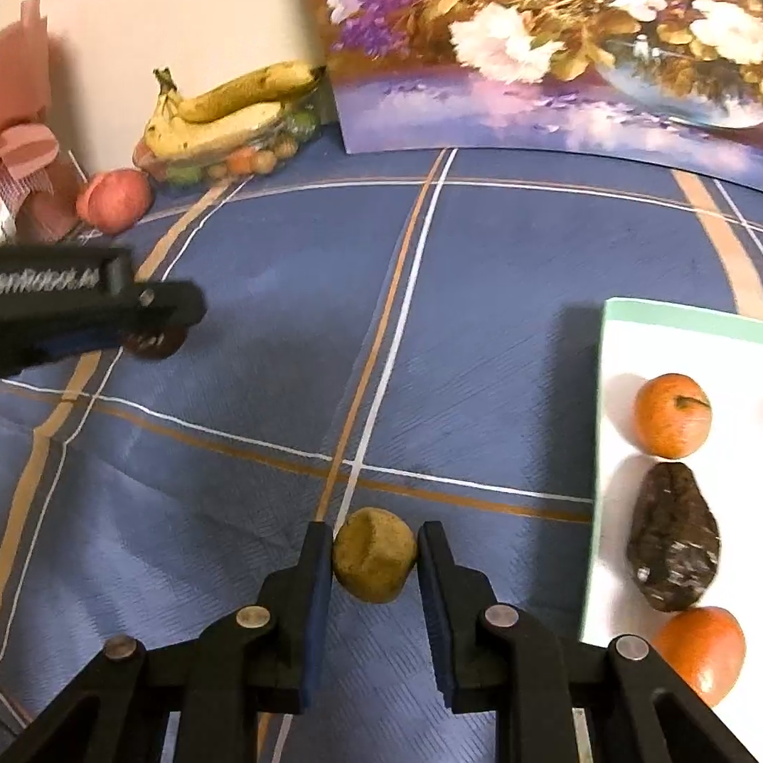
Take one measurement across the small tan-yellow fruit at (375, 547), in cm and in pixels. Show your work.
True size ≈ 2.4 cm
Edge pixels: (352, 595), (393, 513)
Size in pixels = √((393 - 352)² + (595 - 513)²) = 92 px
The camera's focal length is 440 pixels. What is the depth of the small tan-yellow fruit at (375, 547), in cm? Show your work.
Depth = focal length × true size / size in pixels = 440 × 2.4 / 92 = 11.5 cm
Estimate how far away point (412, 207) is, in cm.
26.9
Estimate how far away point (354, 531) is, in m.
0.113
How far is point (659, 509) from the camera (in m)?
0.124
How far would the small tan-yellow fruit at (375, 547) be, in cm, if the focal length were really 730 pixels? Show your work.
Depth = focal length × true size / size in pixels = 730 × 2.4 / 92 = 19.0 cm
